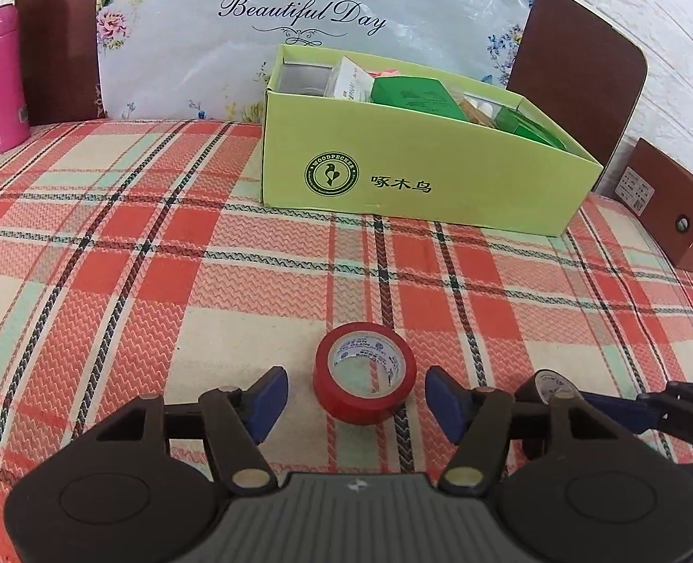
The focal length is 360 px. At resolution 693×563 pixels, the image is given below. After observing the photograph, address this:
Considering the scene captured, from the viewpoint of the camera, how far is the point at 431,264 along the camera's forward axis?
244mm

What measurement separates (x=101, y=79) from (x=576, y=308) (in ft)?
1.815

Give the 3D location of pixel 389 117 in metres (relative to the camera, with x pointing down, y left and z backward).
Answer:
(-0.105, -0.027, -0.213)

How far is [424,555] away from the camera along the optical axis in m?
0.041

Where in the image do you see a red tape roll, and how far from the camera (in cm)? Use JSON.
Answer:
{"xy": [365, 374], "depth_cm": 17.3}

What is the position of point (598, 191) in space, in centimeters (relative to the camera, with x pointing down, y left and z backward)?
(-14.2, -38.9, -44.8)

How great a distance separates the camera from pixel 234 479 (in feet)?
0.194

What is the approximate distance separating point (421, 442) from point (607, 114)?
1.588 ft

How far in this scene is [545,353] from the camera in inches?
8.15

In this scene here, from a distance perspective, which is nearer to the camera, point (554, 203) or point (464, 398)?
point (464, 398)

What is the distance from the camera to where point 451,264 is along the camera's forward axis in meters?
0.247

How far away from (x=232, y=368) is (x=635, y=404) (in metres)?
0.208

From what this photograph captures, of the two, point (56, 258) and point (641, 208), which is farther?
point (641, 208)

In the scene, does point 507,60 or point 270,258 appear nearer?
point 270,258

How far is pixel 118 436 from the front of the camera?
0.073 metres

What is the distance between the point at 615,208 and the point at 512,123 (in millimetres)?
279

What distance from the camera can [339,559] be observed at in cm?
4.1

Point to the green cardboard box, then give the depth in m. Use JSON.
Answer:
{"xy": [411, 185], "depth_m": 0.251}

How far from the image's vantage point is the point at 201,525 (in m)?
0.045

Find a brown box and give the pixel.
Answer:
[678, 219]
